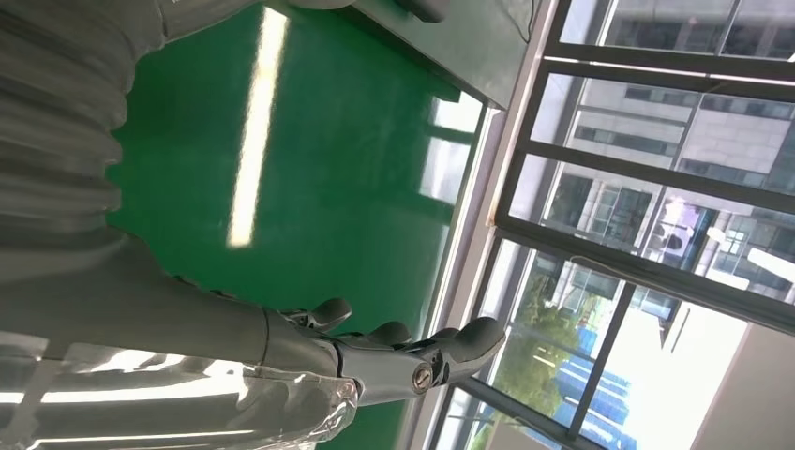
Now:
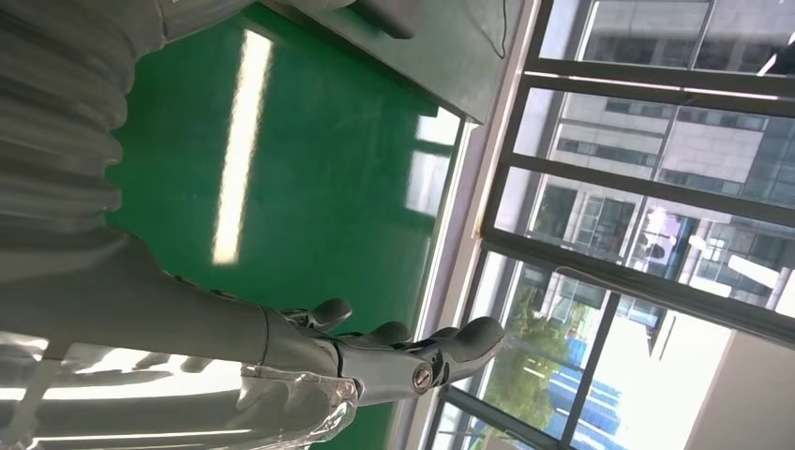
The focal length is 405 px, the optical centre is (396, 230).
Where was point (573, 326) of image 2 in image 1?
[584, 316]
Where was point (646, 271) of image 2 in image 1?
[661, 262]
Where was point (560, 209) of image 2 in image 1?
[574, 198]
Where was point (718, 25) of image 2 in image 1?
[748, 9]
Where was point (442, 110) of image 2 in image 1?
[464, 95]
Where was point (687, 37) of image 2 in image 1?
[715, 22]
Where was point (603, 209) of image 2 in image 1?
[619, 199]
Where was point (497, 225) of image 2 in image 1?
[511, 213]
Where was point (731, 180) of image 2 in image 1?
[754, 171]
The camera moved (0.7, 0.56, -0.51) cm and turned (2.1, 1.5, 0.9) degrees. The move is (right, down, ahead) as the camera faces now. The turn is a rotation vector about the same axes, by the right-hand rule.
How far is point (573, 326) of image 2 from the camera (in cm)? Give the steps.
In image 1: (584, 316)
Lens distortion: small
Without the rotation = (584, 316) rotated by (-2.1, -1.5, -0.9) degrees = (574, 328)
Shift in y = 328 - 326 = 2 px, too small to triangulate
Depth ≈ 241.2 cm
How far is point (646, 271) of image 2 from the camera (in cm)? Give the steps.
In image 1: (661, 262)
Lens distortion: small
Without the rotation = (661, 262) rotated by (-2.1, -1.5, -0.9) degrees = (648, 272)
Shift in x = 648 - 646 = 2 px, too small to triangulate
Depth ≈ 225.6 cm
